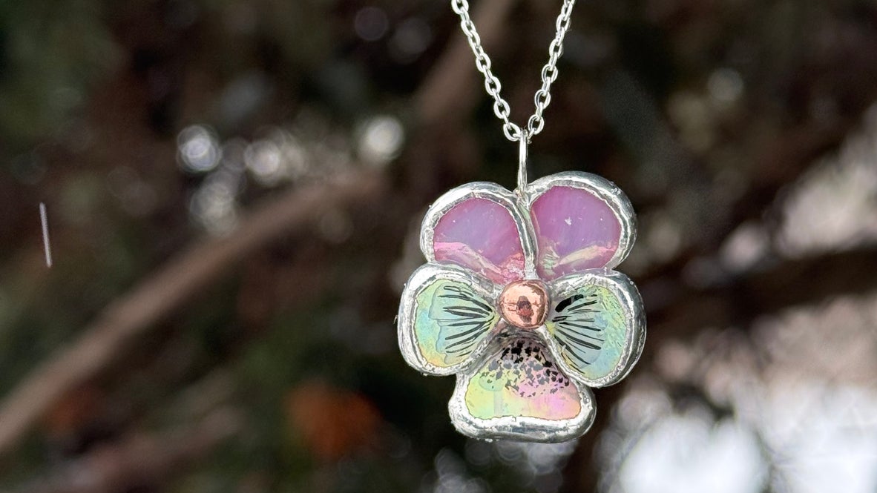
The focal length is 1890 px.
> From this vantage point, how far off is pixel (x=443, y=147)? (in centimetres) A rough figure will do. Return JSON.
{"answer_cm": 23}
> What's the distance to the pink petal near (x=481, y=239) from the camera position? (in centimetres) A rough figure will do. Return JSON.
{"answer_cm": 18}
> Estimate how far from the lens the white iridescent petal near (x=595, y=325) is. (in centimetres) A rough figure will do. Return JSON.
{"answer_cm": 17}
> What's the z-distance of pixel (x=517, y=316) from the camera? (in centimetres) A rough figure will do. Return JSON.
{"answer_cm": 18}
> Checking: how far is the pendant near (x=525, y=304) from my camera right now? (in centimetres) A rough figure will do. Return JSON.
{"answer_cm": 18}
